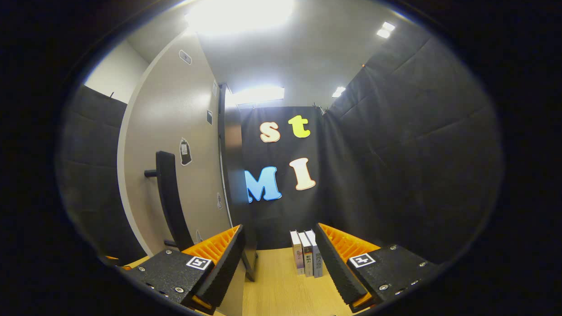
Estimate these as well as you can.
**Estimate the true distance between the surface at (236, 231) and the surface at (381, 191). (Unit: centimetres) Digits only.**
75.7

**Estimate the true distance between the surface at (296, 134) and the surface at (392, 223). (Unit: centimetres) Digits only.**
106.7

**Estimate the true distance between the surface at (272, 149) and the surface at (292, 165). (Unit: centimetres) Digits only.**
22.4

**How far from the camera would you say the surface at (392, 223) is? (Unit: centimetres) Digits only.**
48.8

